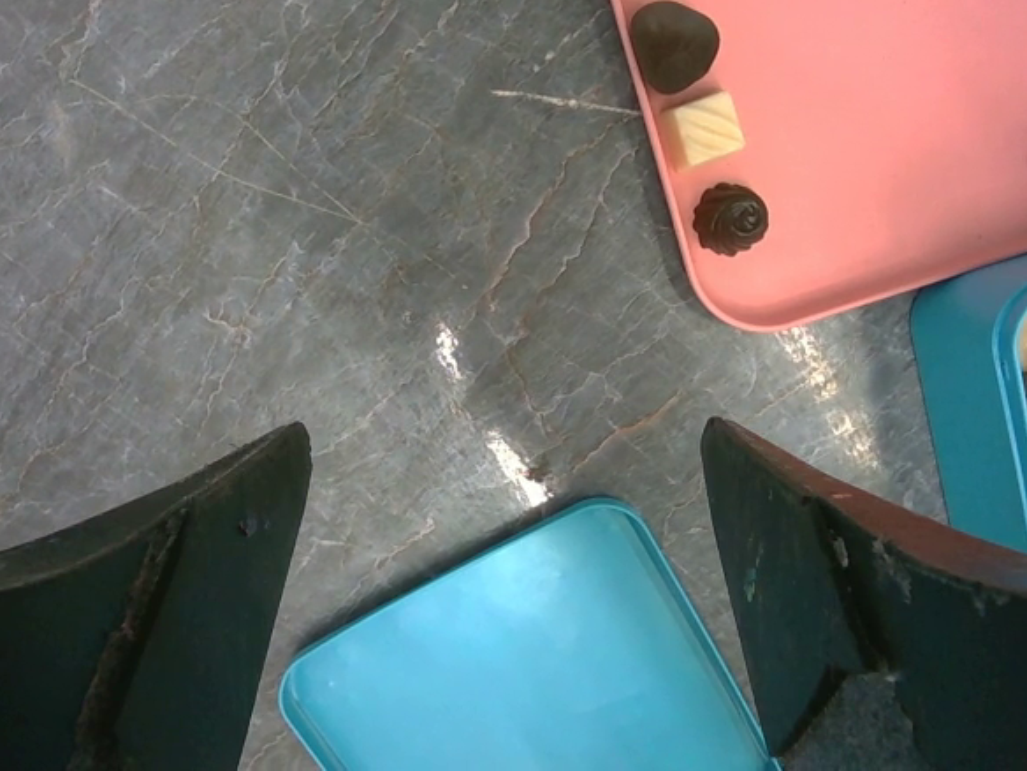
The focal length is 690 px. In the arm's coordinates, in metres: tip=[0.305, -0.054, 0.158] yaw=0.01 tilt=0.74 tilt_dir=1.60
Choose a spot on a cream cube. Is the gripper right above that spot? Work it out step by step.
Cream cube: pixel (700, 129)
Going straight down, the gripper lands at: (514, 348)
Offset right in the image ≈ 0.072 m
Offset up in the image ≈ 0.087 m
Image right, in the arm's axes = (cos(yaw), sin(yaw)) = (cos(0.01), sin(0.01)) = (1.000, 0.010)
Image up, in the arm's axes = (-sin(yaw), cos(yaw)) = (-0.010, 1.000)
Move = offset right × image right + offset up × image up = 0.072 × (1.000, 0.010) + 0.087 × (-0.010, 1.000) = (0.071, 0.088) m
Goal = tip + move = (0.305, -0.054) + (0.071, 0.088) = (0.376, 0.034) m
Length of the move = √(0.071² + 0.088²) = 0.113 m
Lined up (within 0.02 m)? 0.113 ≥ 0.02, so no
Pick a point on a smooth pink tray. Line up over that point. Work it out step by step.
Smooth pink tray: pixel (892, 62)
Going straight down, the gripper lands at: (514, 348)
Offset right in the image ≈ 0.153 m
Offset up in the image ≈ 0.116 m
Image right, in the arm's axes = (cos(yaw), sin(yaw)) = (cos(0.01), sin(0.01)) = (1.000, 0.010)
Image up, in the arm's axes = (-sin(yaw), cos(yaw)) = (-0.010, 1.000)
Move = offset right × image right + offset up × image up = 0.153 × (1.000, 0.010) + 0.116 × (-0.010, 1.000) = (0.152, 0.118) m
Goal = tip + move = (0.305, -0.054) + (0.152, 0.118) = (0.457, 0.064) m
Length of the move = √(0.152² + 0.118²) = 0.192 m
Lined up before moving (within 0.02 m)? 0.192 ≥ 0.02, so no
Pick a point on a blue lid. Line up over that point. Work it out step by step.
Blue lid: pixel (560, 652)
Going straight down, the gripper lands at: (514, 348)
Offset right in the image ≈ 0.021 m
Offset up in the image ≈ -0.142 m
Image right, in the arm's axes = (cos(yaw), sin(yaw)) = (cos(0.01), sin(0.01)) = (1.000, 0.010)
Image up, in the arm's axes = (-sin(yaw), cos(yaw)) = (-0.010, 1.000)
Move = offset right × image right + offset up × image up = 0.021 × (1.000, 0.010) + (-0.142) × (-0.010, 1.000) = (0.022, -0.142) m
Goal = tip + move = (0.305, -0.054) + (0.022, -0.142) = (0.327, -0.196) m
Length of the move = √(0.022² + (-0.142)²) = 0.144 m
Lined up before moving (within 0.02 m)? 0.144 ≥ 0.02, so no
